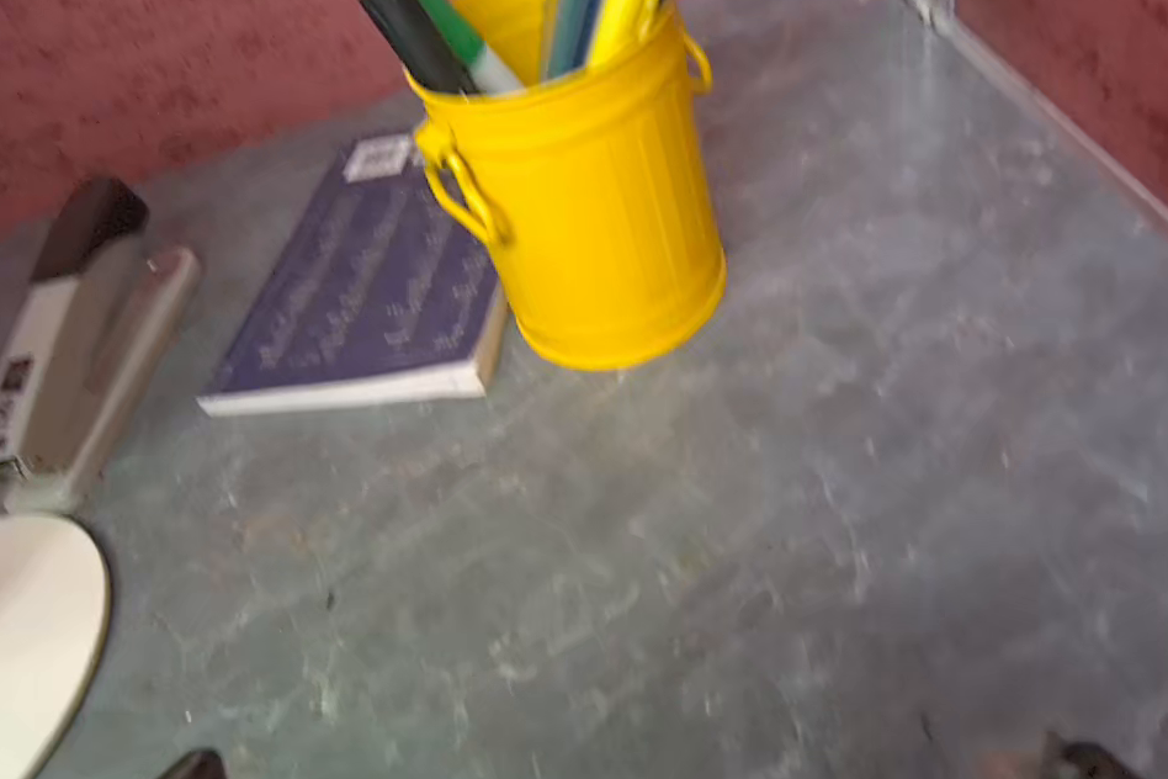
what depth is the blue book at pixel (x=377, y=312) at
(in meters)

0.370 meters, roughly.

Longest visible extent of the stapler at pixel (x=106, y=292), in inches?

around 5.8 inches

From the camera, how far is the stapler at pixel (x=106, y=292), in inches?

Depth: 14.9 inches.

